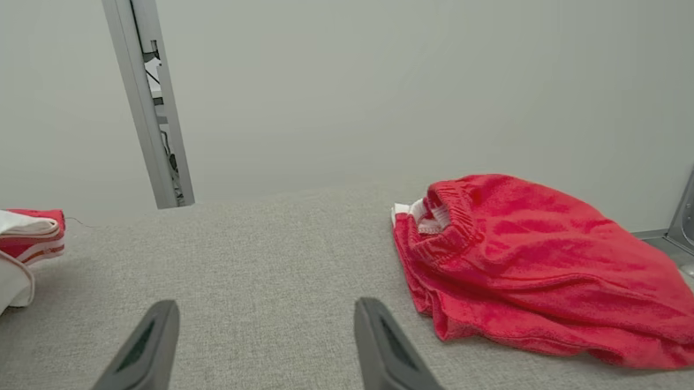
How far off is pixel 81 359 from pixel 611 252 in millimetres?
297

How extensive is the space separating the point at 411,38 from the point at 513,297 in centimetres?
54.1

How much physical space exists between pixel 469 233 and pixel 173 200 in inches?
22.90

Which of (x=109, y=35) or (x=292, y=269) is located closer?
(x=292, y=269)

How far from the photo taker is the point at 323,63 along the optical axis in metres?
0.691

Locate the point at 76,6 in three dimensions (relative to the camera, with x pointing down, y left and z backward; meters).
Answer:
(-0.262, 0.367, -0.564)

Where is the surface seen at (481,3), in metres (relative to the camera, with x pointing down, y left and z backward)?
(-0.275, -0.191, -0.711)

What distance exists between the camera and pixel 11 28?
54.8 cm

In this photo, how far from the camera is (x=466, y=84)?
759mm

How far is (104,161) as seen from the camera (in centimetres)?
65.1

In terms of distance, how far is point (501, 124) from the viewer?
2.630ft

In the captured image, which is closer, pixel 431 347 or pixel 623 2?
pixel 431 347

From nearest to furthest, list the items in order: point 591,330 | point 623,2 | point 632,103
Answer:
point 591,330, point 623,2, point 632,103

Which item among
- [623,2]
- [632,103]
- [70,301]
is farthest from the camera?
[632,103]

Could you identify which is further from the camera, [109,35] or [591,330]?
[109,35]

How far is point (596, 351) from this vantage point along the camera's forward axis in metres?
0.236

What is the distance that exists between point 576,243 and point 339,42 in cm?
50.8

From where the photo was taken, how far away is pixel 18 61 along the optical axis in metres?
0.563

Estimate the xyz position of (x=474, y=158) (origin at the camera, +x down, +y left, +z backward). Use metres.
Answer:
(-0.059, -0.214, -0.818)

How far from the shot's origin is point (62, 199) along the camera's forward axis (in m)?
0.650

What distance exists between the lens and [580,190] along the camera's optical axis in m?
0.892

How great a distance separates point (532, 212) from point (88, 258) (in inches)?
13.08

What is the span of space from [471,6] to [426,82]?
11.8 centimetres
